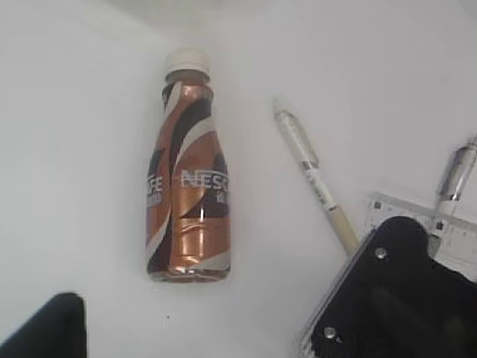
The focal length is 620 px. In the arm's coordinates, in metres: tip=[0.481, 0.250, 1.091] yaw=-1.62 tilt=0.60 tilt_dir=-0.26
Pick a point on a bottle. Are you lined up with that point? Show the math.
Bottle: at (188, 246)
Spot straight below the gripper: (148, 315)
Gap right in the image ~ 0.022 m
Gap up in the image ~ 0.043 m
Image right, in the arm's axes = (cos(yaw), sin(yaw)) = (cos(-1.62), sin(-1.62)) = (-0.049, -0.999)
Image up, in the arm's axes = (-sin(yaw), cos(yaw)) = (0.999, -0.049)
Move = gap right * image right + gap up * image up = 0.022 * (-0.049, -0.999) + 0.043 * (0.999, -0.049) = (0.042, -0.024) m
Target = tip + move = (0.481, 0.250) + (0.042, -0.024) = (0.523, 0.226) m
Distance to move = sqrt(0.042**2 + (-0.024)**2) = 0.048 m
Lined up (within 0.02 m)? 0.048 >= 0.02, so no
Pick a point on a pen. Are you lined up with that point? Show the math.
Pen: at (303, 152)
Spot straight below the gripper: (148, 315)
Gap right in the image ~ 0.113 m
Gap up in the image ~ 0.122 m
Image right, in the arm's axes = (cos(yaw), sin(yaw)) = (cos(-1.62), sin(-1.62)) = (-0.049, -0.999)
Image up, in the arm's axes = (-sin(yaw), cos(yaw)) = (0.999, -0.049)
Move = gap right * image right + gap up * image up = 0.113 * (-0.049, -0.999) + 0.122 * (0.999, -0.049) = (0.116, -0.119) m
Target = tip + move = (0.481, 0.250) + (0.116, -0.119) = (0.597, 0.131) m
Distance to move = sqrt(0.116**2 + (-0.119)**2) = 0.166 m
Lined up (within 0.02 m)? 0.166 >= 0.02, so no
